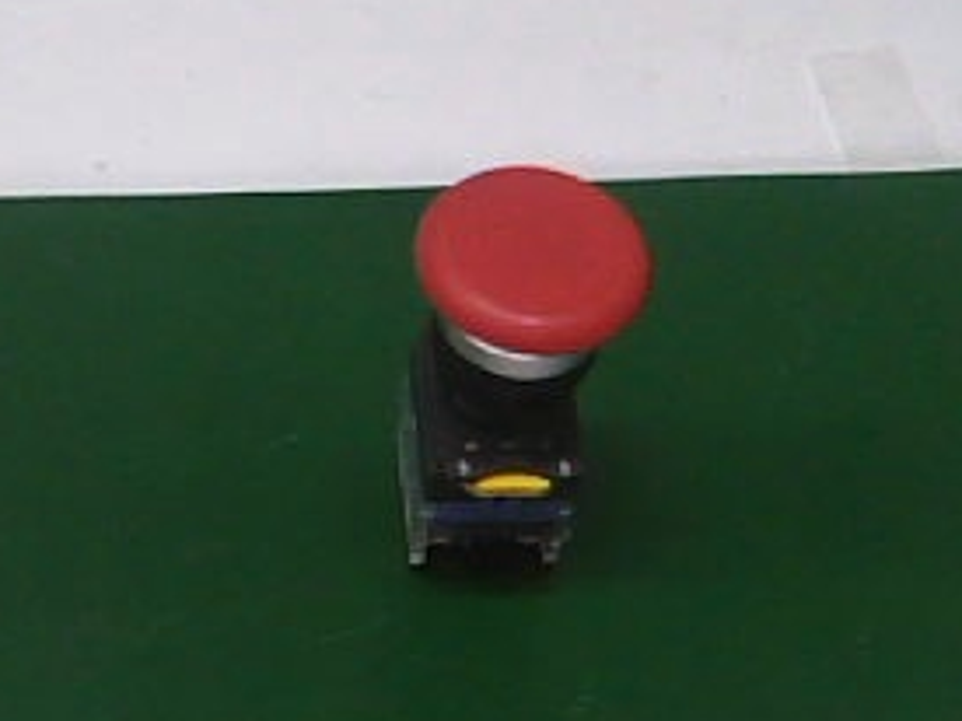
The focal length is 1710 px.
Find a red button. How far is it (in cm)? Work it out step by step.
Pixel: (529, 253)
Edges: (418, 259), (648, 259)
Size in the image = 648 - 418 = 230 px
Actual size: about 3.7 cm
Distance from the camera = focal length * actual size / size in the image = 1710 * 3.7 / 230 = 27.5 cm
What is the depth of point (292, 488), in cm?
33.7
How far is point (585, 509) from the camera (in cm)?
34.1
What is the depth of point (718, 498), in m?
0.345
